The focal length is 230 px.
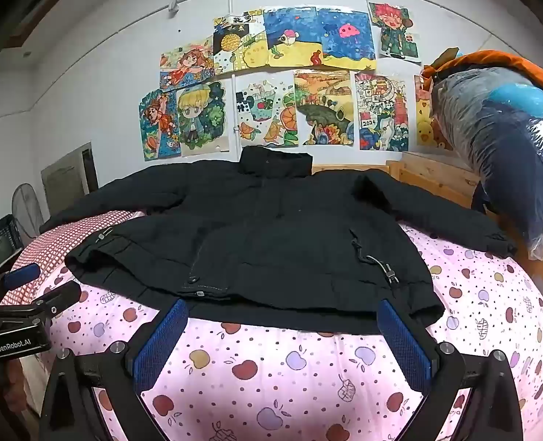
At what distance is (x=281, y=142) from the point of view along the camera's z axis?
0.983m

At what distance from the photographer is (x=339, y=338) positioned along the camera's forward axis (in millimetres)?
151

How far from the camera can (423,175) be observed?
72.3cm

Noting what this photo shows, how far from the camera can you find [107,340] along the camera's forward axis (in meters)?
0.131

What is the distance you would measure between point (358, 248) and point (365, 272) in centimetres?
3.6

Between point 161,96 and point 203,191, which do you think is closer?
point 203,191

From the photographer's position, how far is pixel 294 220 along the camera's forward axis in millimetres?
269

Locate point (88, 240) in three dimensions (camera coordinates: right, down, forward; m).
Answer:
(-0.229, 0.021, 0.213)

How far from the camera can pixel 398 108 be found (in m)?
0.869

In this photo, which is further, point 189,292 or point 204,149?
point 204,149

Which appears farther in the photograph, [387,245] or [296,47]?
[296,47]

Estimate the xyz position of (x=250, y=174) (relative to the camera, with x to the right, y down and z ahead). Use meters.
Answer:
(-0.065, -0.140, 0.687)

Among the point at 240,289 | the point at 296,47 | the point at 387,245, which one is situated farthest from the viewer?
the point at 296,47

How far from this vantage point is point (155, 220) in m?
0.247

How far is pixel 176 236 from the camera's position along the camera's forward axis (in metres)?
0.232

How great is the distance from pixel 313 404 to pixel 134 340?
4.34 inches

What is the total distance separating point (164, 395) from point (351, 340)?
0.143m

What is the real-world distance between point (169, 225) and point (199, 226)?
36 mm

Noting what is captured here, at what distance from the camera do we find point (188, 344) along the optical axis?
0.145 m

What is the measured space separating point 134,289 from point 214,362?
0.115 metres

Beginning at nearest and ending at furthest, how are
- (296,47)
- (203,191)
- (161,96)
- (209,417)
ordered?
(209,417), (203,191), (296,47), (161,96)

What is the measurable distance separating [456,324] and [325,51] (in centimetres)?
109.5

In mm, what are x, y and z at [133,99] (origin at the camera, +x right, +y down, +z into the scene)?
(-745, -660, 924)
